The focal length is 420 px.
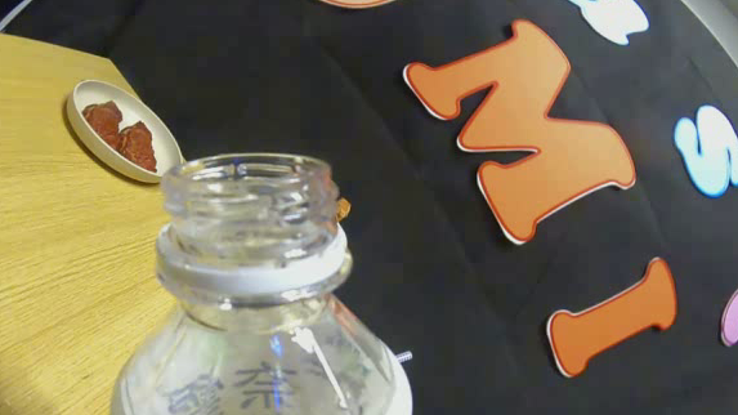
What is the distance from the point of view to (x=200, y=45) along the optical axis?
2.149 ft

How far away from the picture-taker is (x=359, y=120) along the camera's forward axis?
0.638 metres

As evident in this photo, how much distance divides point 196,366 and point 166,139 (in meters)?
0.648

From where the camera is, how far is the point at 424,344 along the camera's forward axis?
0.636m

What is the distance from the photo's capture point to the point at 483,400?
0.633m

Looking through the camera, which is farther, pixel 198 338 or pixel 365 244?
pixel 365 244

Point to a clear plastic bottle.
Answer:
(259, 384)

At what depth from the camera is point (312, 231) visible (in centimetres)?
7.0

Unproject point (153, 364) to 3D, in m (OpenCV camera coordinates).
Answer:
(-0.041, 0.033, 0.067)

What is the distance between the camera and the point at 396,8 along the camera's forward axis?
2.079ft

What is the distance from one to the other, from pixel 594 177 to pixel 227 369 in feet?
2.232

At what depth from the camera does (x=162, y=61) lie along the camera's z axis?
66.1 cm

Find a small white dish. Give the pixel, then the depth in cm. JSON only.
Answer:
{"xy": [125, 129], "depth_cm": 52.3}

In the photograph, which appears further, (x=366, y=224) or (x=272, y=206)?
(x=366, y=224)

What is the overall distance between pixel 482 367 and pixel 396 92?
51.1 cm

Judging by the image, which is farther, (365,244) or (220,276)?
(365,244)

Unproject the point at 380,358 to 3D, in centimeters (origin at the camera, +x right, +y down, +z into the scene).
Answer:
(0.3, 3.5, 8.2)

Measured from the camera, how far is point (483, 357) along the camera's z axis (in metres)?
0.631

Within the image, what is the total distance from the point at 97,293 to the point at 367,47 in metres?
0.557
